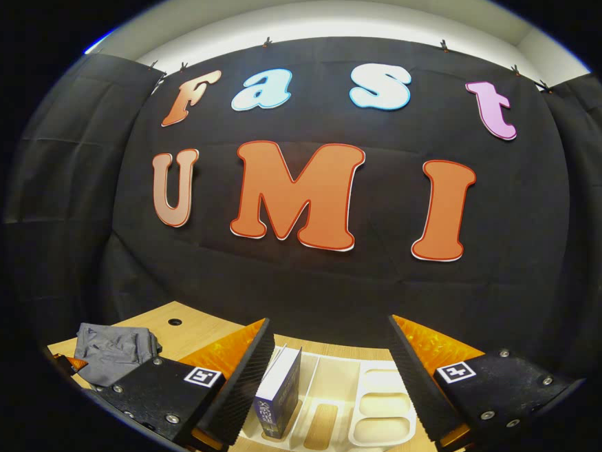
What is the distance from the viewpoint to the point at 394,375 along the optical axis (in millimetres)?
285

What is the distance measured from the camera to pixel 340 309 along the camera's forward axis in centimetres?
61.8

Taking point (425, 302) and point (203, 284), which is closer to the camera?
point (425, 302)

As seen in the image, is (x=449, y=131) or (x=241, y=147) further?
(x=241, y=147)

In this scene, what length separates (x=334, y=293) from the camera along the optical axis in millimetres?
614

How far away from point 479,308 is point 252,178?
84.8 cm

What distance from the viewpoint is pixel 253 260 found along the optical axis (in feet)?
2.20

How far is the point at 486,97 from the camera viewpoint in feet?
1.35

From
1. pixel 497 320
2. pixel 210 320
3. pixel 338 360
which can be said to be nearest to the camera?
pixel 338 360

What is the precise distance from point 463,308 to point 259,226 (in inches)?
27.43

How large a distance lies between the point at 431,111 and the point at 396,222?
1.288ft

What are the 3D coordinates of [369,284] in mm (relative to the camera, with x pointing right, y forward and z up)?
(191, 580, -188)

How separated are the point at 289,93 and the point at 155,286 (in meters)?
1.07

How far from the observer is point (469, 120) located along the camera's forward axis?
0.44 metres

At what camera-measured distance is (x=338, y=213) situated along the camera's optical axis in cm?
57.2

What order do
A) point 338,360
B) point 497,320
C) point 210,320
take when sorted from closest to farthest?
point 338,360
point 497,320
point 210,320

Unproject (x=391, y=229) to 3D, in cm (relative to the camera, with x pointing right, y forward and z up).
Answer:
(23.4, 54.3, -1.1)

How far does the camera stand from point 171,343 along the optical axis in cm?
54.2

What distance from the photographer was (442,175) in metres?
0.49

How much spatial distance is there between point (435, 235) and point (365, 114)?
0.43 m

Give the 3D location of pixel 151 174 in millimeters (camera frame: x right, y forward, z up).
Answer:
(-653, 771, 248)

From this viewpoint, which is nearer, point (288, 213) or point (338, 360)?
point (338, 360)

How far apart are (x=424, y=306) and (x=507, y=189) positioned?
48.3 centimetres
